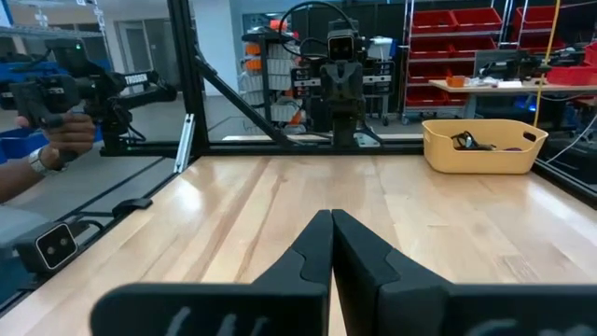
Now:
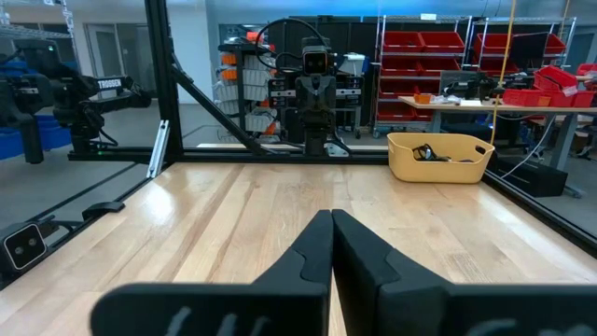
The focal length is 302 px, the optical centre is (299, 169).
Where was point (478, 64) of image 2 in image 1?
[518, 42]
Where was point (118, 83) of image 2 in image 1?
[144, 78]
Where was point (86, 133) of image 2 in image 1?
[115, 129]
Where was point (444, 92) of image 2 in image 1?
[480, 74]
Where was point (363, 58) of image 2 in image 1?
[390, 41]
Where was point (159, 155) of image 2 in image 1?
[186, 149]
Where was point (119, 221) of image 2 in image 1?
[147, 219]
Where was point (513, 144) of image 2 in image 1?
[558, 127]
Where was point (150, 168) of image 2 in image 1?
[177, 163]
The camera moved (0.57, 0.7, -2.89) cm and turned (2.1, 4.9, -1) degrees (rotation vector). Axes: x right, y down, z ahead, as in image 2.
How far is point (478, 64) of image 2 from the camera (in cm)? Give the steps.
Same point in image 1: (518, 42)
Lens distortion: small
With the camera's turn undone = (518, 42) rotated by (-2.1, -4.9, 1) degrees = (480, 65)
Disparity in x = 480 - 478 = 2 px, too small to triangulate
Depth by eye: about 407.9 cm
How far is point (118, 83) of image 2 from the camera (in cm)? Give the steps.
Same point in image 1: (144, 78)
Lens distortion: small
With the camera's turn undone = (144, 78) rotated by (-2.1, -4.9, 1) degrees = (113, 83)
Disparity in x = 113 - 118 = -5 px, too small to triangulate
Depth by eye: about 80.8 cm
